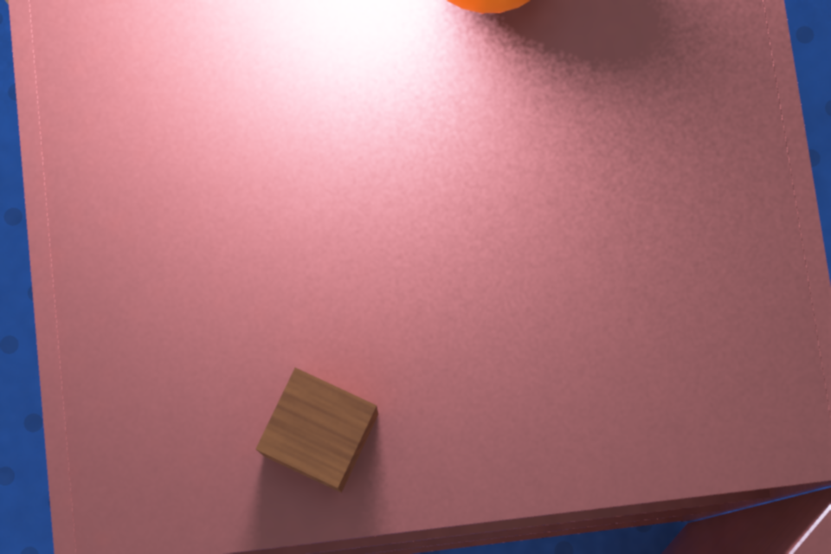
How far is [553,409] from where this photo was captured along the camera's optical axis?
0.67 meters

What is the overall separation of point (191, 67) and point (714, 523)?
41.4 centimetres

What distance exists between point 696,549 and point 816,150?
1.014 feet

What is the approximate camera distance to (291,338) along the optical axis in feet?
2.23

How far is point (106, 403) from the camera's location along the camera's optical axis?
67.5 centimetres

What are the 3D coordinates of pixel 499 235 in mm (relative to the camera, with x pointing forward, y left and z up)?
(686, -32, 16)

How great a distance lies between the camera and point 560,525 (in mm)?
933

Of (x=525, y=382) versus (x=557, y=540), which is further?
(x=557, y=540)

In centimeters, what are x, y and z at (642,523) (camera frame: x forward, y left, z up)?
(106.6, -13.7, -14.9)

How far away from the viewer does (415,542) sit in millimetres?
931

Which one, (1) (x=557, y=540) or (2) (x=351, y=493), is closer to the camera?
(2) (x=351, y=493)

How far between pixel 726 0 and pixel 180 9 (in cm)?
21.8

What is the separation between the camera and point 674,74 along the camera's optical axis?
69.8cm

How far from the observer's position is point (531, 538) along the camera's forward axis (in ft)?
3.49

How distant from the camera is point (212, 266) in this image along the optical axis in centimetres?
68.4

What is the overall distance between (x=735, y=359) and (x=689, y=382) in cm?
2.0

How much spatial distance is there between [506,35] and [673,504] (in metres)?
0.24

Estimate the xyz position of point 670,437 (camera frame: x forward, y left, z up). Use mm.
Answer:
(672, -97, -61)

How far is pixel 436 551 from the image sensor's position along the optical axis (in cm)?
107.2
